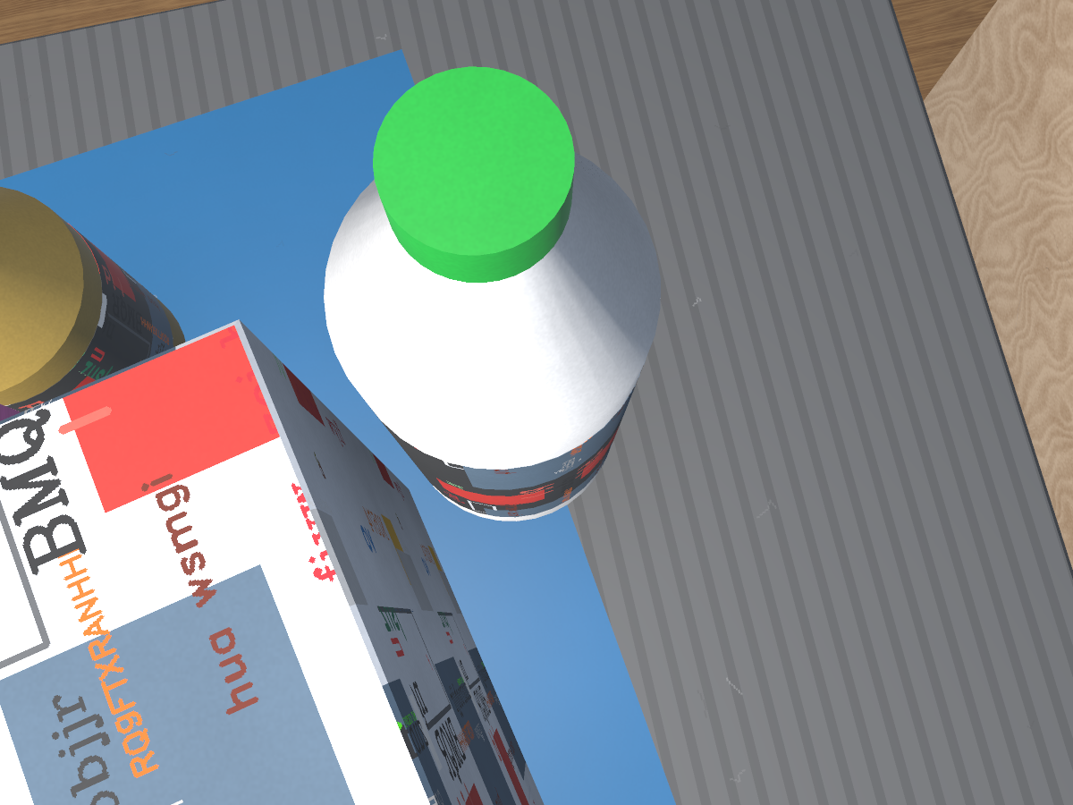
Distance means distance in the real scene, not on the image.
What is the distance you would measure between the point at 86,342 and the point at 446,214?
0.172 meters

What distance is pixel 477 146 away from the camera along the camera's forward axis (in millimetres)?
160

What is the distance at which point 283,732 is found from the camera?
0.143 metres

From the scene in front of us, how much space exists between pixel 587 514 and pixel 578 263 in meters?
0.180

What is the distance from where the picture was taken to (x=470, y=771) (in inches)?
7.56

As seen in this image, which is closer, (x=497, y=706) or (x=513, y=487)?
(x=513, y=487)

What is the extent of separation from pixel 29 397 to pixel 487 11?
212 millimetres

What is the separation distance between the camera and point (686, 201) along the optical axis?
0.378 meters

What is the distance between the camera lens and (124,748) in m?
0.143

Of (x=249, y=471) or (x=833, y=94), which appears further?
(x=833, y=94)

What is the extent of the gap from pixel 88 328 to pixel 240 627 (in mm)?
172

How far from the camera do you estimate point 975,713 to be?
0.343 meters

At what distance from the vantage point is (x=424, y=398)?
0.669 ft

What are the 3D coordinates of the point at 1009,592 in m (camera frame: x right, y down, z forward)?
(0.155, 0.062, 0.351)

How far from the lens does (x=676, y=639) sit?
0.348 metres

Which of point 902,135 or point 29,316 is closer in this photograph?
point 29,316

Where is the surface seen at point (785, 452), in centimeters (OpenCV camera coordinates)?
(8.4, 1.7, 36.0)
